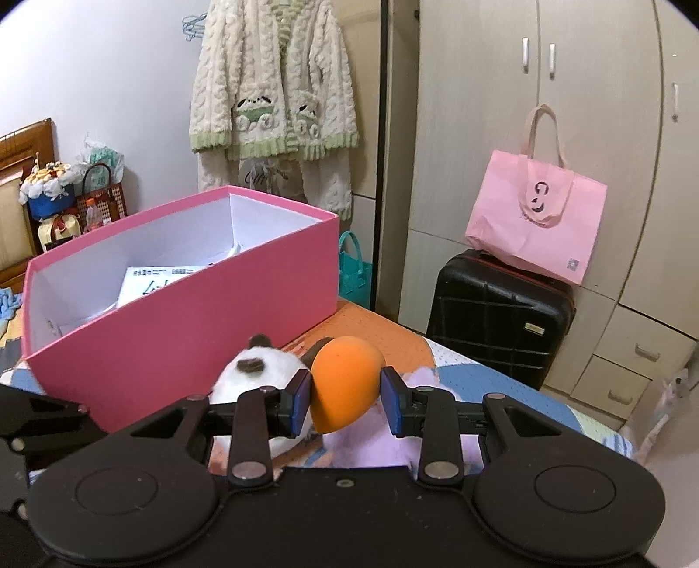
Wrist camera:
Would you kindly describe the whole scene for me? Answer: A black gripper is holding a round orange object in what looks like a bedroom, with plush toys just behind it. A large pink box with a white inside is on the left, and a knitted cardigan hangs above it. On the right, a black suitcase and a pink bag are in front of pale cupboards.
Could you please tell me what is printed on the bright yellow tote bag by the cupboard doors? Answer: The tote bag is pink, with a dark face-like design.
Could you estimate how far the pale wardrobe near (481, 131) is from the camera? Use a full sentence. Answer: The distance from the camera to the pale wardrobe near (481, 131) is 0.743m.
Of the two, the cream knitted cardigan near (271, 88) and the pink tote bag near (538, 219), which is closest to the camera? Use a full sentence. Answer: Of the cream knitted cardigan near (271, 88) and the pink tote bag near (538, 219), the shallower in depth is the pink tote bag.
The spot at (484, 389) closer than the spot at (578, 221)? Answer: Yep.
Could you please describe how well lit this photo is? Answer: The room is evenly and brightly lit, so most things are easy to see.
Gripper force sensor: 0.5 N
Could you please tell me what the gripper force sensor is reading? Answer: It reads 0.5 N.
